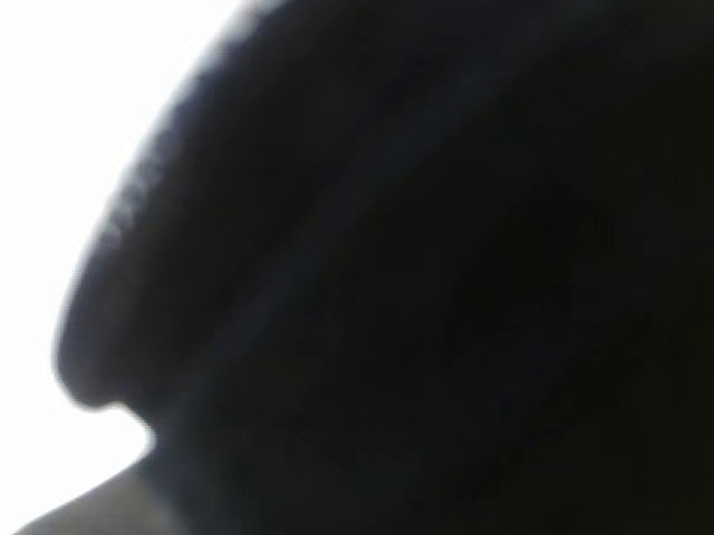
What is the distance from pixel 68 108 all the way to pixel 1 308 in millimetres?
78

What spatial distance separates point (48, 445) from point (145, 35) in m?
0.153

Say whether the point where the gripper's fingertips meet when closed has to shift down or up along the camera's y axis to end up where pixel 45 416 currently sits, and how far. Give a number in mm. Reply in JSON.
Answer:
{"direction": "down", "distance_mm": 29}

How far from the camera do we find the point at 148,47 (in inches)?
8.50

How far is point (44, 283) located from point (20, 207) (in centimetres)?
3.2

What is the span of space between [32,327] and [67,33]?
119 millimetres

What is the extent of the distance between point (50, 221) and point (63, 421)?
0.071 metres

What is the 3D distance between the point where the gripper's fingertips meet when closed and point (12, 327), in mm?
135

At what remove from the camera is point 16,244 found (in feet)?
0.647

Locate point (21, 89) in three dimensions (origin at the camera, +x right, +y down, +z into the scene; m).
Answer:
(-0.133, -0.062, 0.217)

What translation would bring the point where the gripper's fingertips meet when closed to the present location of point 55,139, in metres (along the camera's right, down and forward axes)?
(-0.114, -0.066, 0.087)

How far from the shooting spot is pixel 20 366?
184 mm

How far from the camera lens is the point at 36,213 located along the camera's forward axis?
20.0 centimetres

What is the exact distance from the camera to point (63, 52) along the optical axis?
0.220 metres

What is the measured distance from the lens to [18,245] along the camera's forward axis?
0.647 ft

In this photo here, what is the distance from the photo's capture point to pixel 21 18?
228 millimetres

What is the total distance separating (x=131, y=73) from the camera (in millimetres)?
213

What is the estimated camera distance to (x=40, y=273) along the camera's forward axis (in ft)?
0.633

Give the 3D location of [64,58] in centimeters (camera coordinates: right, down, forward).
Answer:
(-11.7, -7.5, 21.9)

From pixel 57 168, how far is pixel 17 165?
1.7 cm

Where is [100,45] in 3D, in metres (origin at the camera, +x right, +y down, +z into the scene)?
(-0.102, -0.080, 0.219)
